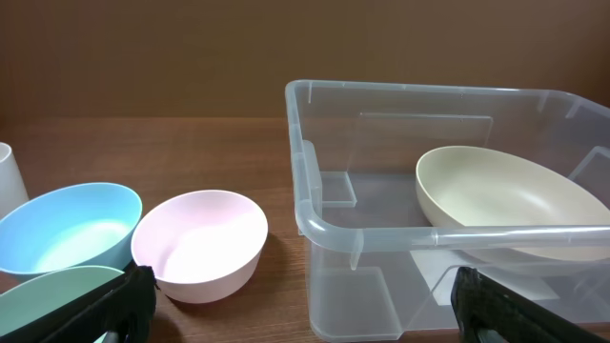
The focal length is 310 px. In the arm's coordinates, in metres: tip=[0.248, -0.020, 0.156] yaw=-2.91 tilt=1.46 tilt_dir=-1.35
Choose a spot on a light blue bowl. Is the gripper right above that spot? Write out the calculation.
Light blue bowl: at (69, 229)
Spot straight below the gripper: below the picture
Error right in the picture ≈ -0.242 m
Error up in the picture ≈ 0.180 m
Picture right, in the arm's axes = (cos(yaw), sin(yaw)) = (cos(-2.91), sin(-2.91)) = (-0.973, -0.230)
Picture up, in the arm's axes = (-sin(yaw), cos(yaw)) = (0.230, -0.973)
Move = error right × picture right + error up × picture up = -0.242 × (-0.973, -0.230) + 0.180 × (0.230, -0.973) = (0.277, -0.119) m
New position = tip + move = (0.248, -0.020) + (0.277, -0.119) = (0.525, -0.139) m
Distance to move = √(0.277² + (-0.119)²) = 0.301 m
Lined up (within 0.02 m)? 0.301 ≥ 0.02, so no
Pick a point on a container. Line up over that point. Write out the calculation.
Container: at (365, 127)
Spot straight below the gripper: below the picture
Error right in the picture ≈ 0.086 m
Error up in the picture ≈ 0.315 m
Picture right, in the arm's axes = (cos(yaw), sin(yaw)) = (cos(-2.91), sin(-2.91)) = (-0.973, -0.230)
Picture up, in the arm's axes = (-sin(yaw), cos(yaw)) = (0.230, -0.973)
Move = error right × picture right + error up × picture up = 0.086 × (-0.973, -0.230) + 0.315 × (0.230, -0.973) = (-0.011, -0.326) m
New position = tip + move = (0.248, -0.020) + (-0.011, -0.326) = (0.237, -0.346) m
Distance to move = √((-0.011)² + (-0.326)²) = 0.326 m
Lined up before moving (within 0.02 m)? 0.326 ≥ 0.02, so no
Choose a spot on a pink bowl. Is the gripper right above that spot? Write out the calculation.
Pink bowl: at (200, 234)
Spot straight below the gripper: below the picture
Error right in the picture ≈ -0.101 m
Error up in the picture ≈ 0.180 m
Picture right, in the arm's axes = (cos(yaw), sin(yaw)) = (cos(-2.91), sin(-2.91)) = (-0.973, -0.230)
Picture up, in the arm's axes = (-sin(yaw), cos(yaw)) = (0.230, -0.973)
Move = error right × picture right + error up × picture up = -0.101 × (-0.973, -0.230) + 0.180 × (0.230, -0.973) = (0.140, -0.152) m
New position = tip + move = (0.248, -0.020) + (0.140, -0.152) = (0.388, -0.172) m
Distance to move = √(0.140² + (-0.152)²) = 0.207 m
Lined up (within 0.02 m)? 0.207 ≥ 0.02, so no
